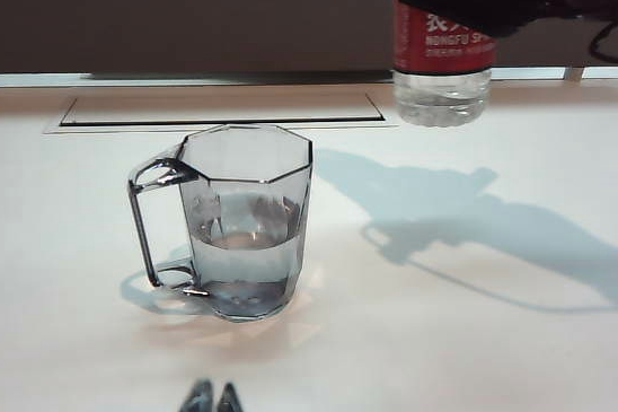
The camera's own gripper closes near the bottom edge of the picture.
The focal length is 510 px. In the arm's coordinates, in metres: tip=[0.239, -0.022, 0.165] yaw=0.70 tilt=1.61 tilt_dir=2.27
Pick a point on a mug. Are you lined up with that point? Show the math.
Mug: pixel (247, 220)
Going straight down, the gripper lands: below the picture
Error right in the picture ≈ -0.002 m
Error up in the picture ≈ 0.176 m
Picture right, in the arm's axes = (cos(yaw), sin(yaw)) = (cos(0.70), sin(0.70)) = (0.765, 0.644)
Picture up, in the arm's axes = (-sin(yaw), cos(yaw)) = (-0.644, 0.765)
Move = error right * picture right + error up * picture up = -0.002 * (0.765, 0.644) + 0.176 * (-0.644, 0.765) = (-0.115, 0.133) m
Goal = tip + move = (0.239, -0.022) + (-0.115, 0.133) = (0.124, 0.111) m
Distance to move = sqrt((-0.115)^2 + 0.133^2) = 0.176 m
Lined up (within 0.02 m)? 0.176 >= 0.02, so no
